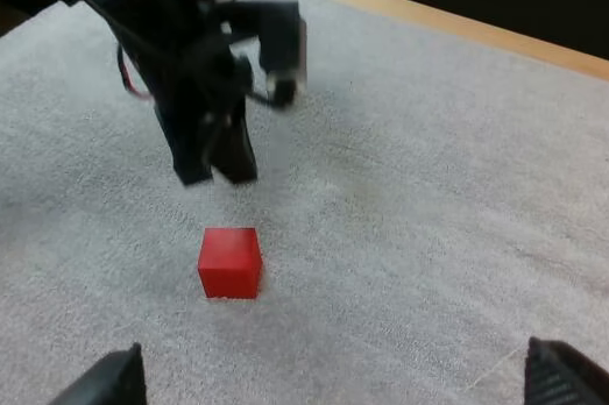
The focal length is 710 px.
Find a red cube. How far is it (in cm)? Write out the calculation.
Position in the image: (231, 264)
Edge pixels: (229, 228), (229, 297)
Apparent size = 297 − 228 = 69 px
True size ≈ 5.2 cm
Depth = focal length × true size ÷ apparent size = 710 × 5.2 ÷ 69 = 53.5 cm
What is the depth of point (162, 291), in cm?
55.2
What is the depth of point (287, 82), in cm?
42.7
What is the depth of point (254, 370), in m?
0.50
